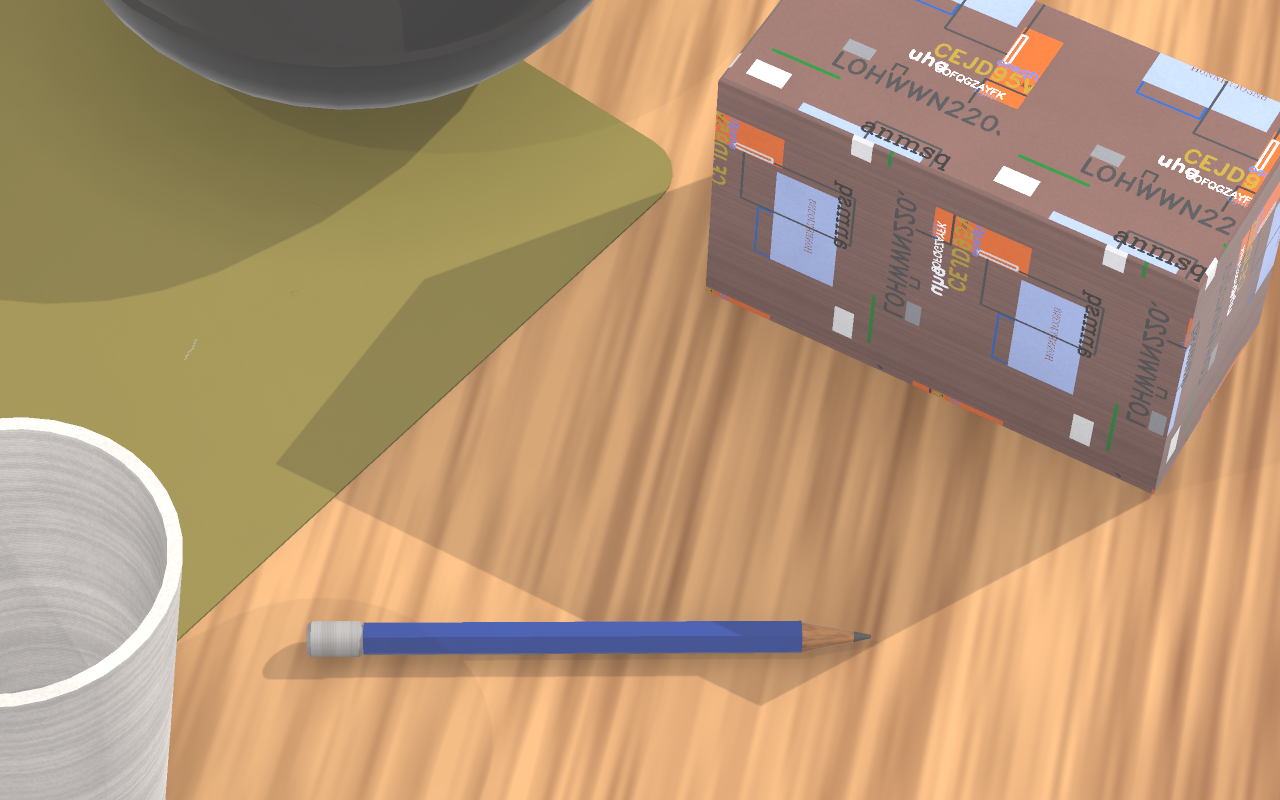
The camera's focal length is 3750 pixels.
the box at pixel (1000, 213) distance from viewpoint (mm): 825
the pencil at pixel (570, 637) distance from viewpoint (mm): 830
the surface at (119, 745) distance from viewpoint (mm): 745
the surface at (270, 601) distance from viewpoint (mm): 843
the surface at (124, 19) distance from viewpoint (mm): 899
